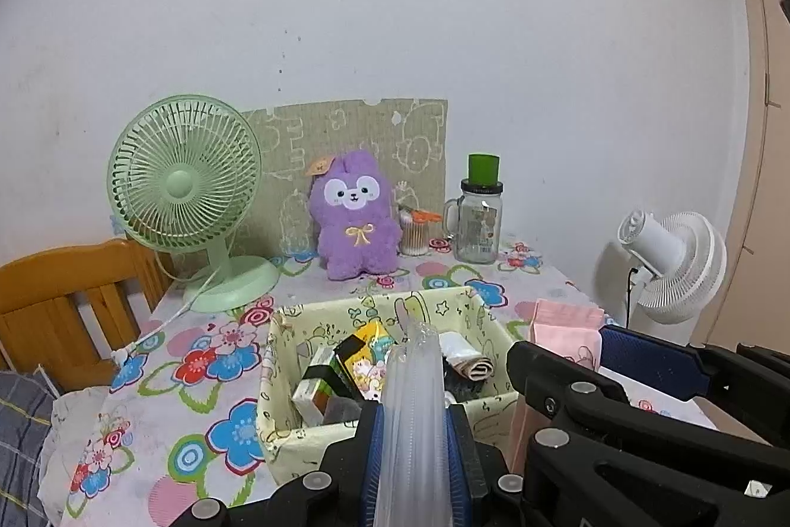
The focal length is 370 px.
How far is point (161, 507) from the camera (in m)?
0.236
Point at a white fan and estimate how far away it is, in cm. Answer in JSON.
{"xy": [679, 249], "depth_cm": 65.2}
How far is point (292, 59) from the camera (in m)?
0.484
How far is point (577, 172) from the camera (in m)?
0.718
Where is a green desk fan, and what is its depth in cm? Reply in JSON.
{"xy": [185, 164], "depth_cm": 34.8}
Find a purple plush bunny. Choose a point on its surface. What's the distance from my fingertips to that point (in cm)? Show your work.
Where the fingertips would meet: at (408, 412), depth: about 13.1 cm
Purple plush bunny: at (350, 201), depth: about 55.2 cm
Ahead = object depth - fingertip depth = 55.2 - 13.1 = 42.1 cm
Right of the fingertips: about -9.2 cm
Down from the fingertips: about -21.8 cm
Total distance = sqrt(ahead^2 + right^2 + down^2) = sqrt(42.1^2 + (-9.2)^2 + (-21.8)^2) = 48.3 cm
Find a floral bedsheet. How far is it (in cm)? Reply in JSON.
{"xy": [175, 434], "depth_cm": 30.6}
